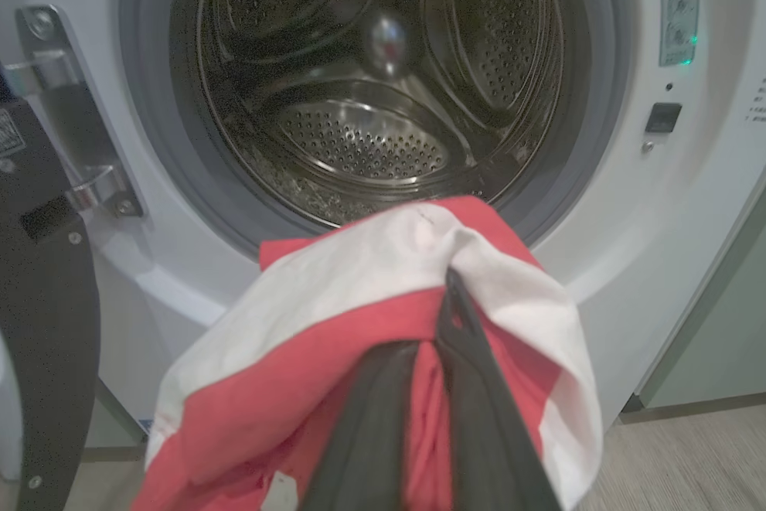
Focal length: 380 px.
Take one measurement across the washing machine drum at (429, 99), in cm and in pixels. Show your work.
Physical span ≈ 30.8 cm
Endpoints: (175, 91), (617, 105)
Apparent span = sqrt((617 - 175)^2 + (105 - 91)^2) = 442 px
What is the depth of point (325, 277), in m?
0.098
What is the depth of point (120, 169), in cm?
26.5
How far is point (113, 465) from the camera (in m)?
0.529
